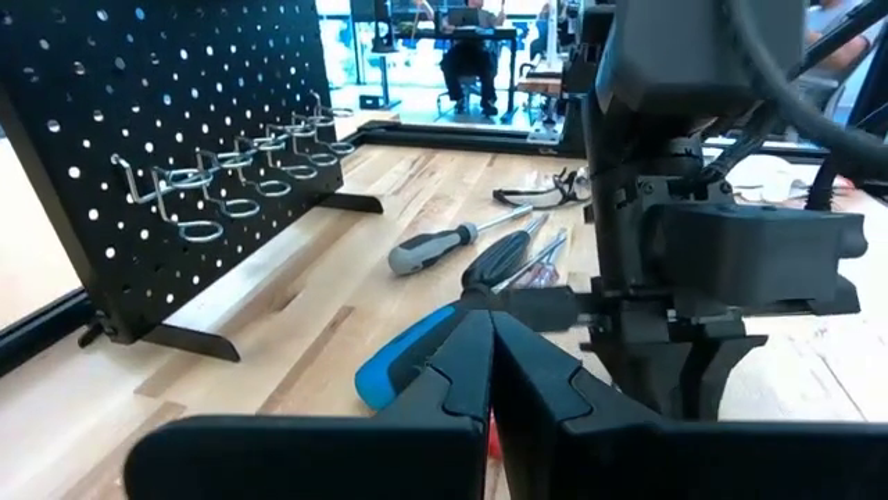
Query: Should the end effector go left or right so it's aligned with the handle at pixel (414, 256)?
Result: Left.
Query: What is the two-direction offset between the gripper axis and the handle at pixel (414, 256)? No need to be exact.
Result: Left by 4 cm, down by 8 cm.
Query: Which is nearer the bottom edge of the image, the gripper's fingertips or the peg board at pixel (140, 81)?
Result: The gripper's fingertips.
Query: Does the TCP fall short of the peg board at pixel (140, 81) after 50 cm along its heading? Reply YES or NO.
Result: NO.
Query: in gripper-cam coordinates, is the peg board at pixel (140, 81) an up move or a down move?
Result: Up.
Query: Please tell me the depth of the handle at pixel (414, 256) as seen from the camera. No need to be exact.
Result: Roughly 40 cm.
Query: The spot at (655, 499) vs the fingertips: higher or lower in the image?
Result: Lower.
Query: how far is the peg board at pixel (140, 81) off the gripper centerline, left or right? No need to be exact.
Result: Left by 20 cm.
